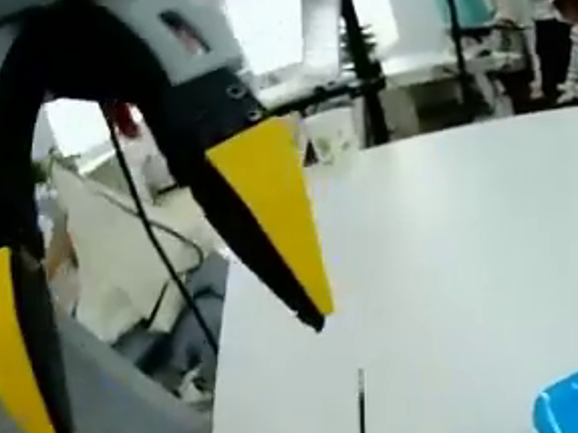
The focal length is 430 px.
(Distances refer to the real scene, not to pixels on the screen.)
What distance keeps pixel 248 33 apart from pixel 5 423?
4.282 metres

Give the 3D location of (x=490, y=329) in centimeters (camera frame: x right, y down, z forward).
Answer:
(11.9, 6.5, 22.4)

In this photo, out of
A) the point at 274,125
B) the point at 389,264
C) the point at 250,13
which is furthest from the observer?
the point at 250,13

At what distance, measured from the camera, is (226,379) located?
0.860ft

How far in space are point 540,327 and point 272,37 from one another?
13.852 ft

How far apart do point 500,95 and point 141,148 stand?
3446 millimetres

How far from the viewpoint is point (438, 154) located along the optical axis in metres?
0.553

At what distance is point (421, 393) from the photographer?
7.80 inches

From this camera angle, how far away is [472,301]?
9.97 inches

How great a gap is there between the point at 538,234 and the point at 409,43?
13.852 ft

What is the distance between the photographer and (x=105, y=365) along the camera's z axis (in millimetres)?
207

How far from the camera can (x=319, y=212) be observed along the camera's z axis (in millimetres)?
477

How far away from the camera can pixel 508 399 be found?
17.3 cm

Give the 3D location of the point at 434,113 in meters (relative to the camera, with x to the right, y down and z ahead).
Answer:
(0.896, -0.686, 2.562)

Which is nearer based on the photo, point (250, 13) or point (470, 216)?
point (470, 216)

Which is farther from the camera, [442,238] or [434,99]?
[434,99]

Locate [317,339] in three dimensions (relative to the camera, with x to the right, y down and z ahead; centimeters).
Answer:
(1.8, 8.1, 27.1)

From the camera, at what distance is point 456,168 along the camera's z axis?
483 mm

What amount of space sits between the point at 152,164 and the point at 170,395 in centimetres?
436.0

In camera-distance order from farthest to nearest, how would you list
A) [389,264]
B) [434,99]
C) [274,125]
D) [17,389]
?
1. [434,99]
2. [389,264]
3. [274,125]
4. [17,389]

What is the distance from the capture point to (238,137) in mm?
103

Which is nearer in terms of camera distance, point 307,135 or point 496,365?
point 496,365

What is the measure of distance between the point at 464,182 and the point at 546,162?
0.111 meters
